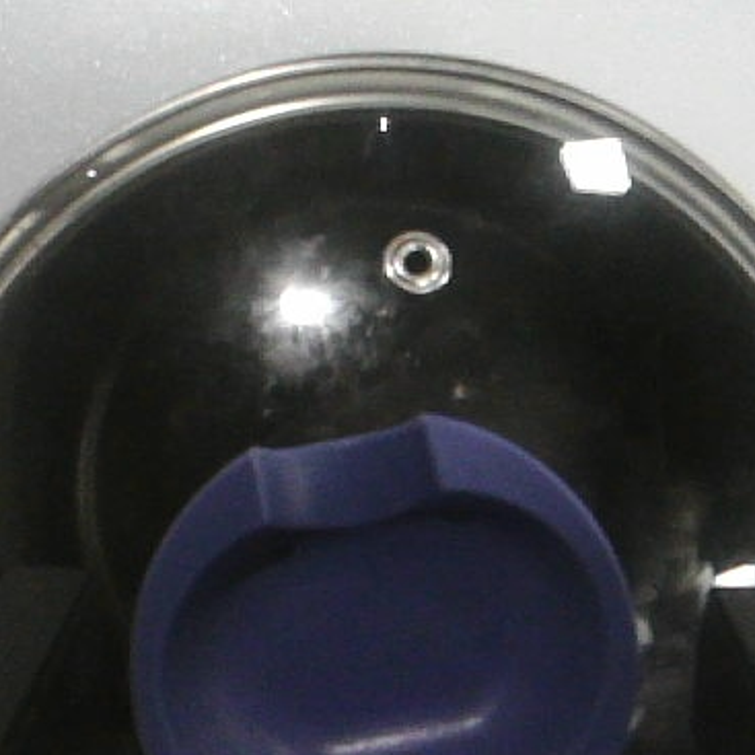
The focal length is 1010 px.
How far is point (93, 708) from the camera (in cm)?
10.9
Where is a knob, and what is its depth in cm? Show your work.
Pixel: (391, 665)
Opposite edges: (134, 713), (633, 616)
Apparent size = √((633 − 134)² + (713 − 616)²) = 508 px
Real size ≈ 5.9 cm
Distance from the camera = focal length × real size ÷ apparent size = 1010 × 5.9 ÷ 508 = 11.7 cm
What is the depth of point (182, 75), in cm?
25.1
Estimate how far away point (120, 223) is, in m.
0.170
